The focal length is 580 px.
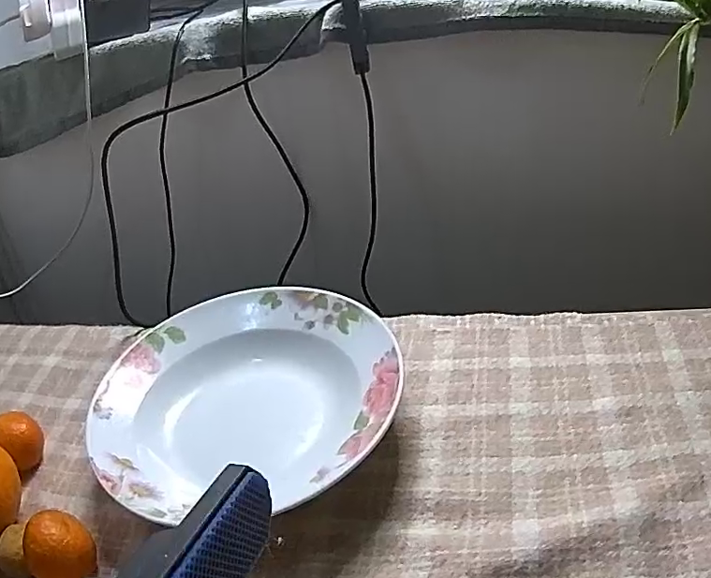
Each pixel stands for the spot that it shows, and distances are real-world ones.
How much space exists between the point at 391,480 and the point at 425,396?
2.36 inches

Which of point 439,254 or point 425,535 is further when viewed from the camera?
point 439,254

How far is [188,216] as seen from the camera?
0.530m

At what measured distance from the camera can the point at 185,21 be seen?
45.5 centimetres

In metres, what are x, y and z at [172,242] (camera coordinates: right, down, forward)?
(-0.178, -0.045, 0.536)

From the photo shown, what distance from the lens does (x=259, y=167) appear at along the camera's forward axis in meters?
0.490

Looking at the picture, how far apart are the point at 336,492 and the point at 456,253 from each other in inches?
11.08

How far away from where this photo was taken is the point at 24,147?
1.694ft

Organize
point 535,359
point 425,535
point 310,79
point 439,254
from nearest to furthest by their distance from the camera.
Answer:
point 425,535 → point 535,359 → point 310,79 → point 439,254

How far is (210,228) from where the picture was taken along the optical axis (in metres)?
0.532

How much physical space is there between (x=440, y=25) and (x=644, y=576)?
1.240ft

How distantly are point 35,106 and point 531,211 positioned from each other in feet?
1.609

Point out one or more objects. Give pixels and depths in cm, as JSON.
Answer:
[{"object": "plate", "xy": [248, 402], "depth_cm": 32.2}]

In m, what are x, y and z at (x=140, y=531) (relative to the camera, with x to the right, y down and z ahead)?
(-0.116, 0.118, 0.261)

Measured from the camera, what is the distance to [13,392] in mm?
370

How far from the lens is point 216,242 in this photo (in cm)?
53.9

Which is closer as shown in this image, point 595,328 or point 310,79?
point 595,328

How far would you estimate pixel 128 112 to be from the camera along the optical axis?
1.587 feet
